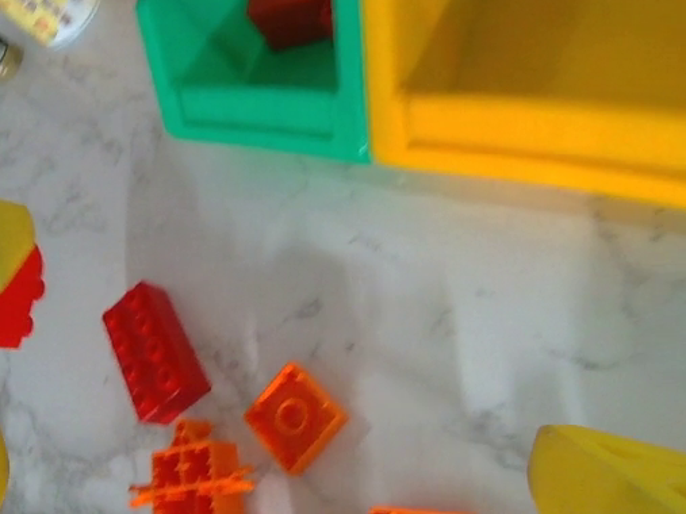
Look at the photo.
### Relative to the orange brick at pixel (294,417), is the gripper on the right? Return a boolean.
False

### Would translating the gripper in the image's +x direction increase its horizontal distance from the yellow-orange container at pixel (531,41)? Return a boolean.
False

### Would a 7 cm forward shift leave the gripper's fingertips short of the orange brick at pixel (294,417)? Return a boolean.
True

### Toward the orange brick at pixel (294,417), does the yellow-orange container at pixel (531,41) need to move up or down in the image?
Down

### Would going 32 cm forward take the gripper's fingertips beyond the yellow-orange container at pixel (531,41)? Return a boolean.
True

